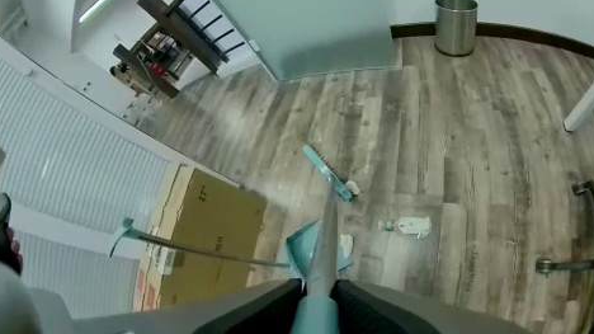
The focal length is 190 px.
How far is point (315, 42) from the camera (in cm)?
98.6
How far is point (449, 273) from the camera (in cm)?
58.3
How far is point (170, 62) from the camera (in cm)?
282.8
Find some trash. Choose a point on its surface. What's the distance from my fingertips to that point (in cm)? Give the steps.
Where the fingertips would meet: pixel (309, 276), depth ≈ 10.7 cm
Trash: pixel (416, 226), depth ≈ 65.7 cm
Forward = object depth - fingertip depth = 65.7 - 10.7 = 55.0 cm
Right of the fingertips ≈ 35.9 cm
Down from the fingertips ≈ 9.4 cm
Total distance = √(forward² + right² + down²) = √(55.0² + 35.9² + 9.4²) = 66.3 cm
